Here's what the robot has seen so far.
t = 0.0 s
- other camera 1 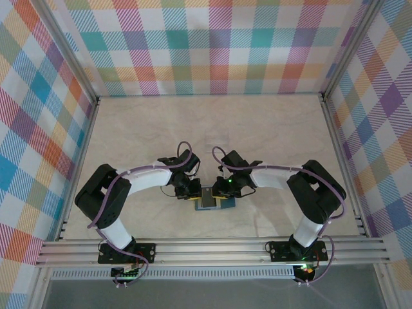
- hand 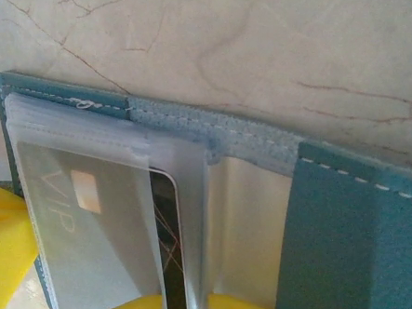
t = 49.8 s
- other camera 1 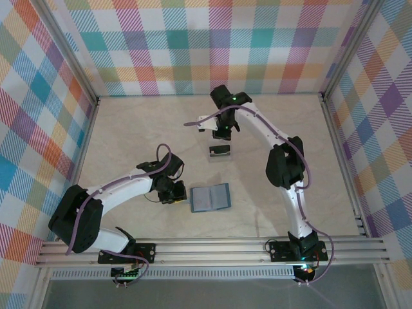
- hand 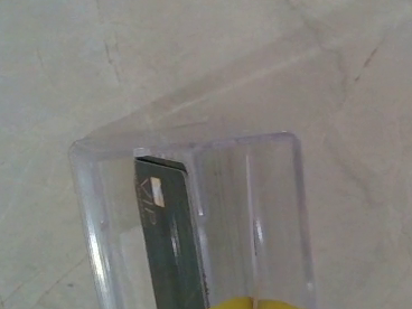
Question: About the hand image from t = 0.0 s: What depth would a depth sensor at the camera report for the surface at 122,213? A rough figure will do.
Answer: 0.09 m

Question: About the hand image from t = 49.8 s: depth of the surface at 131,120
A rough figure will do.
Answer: 0.19 m

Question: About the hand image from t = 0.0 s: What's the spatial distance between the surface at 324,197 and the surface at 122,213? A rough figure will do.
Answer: 0.05 m

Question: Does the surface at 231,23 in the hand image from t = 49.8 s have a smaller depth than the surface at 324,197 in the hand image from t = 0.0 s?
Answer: no

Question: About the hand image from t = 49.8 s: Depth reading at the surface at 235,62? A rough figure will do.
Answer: 0.19 m

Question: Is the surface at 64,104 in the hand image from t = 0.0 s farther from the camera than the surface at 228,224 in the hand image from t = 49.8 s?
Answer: no

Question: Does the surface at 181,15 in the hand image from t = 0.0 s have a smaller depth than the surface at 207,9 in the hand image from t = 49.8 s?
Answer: yes

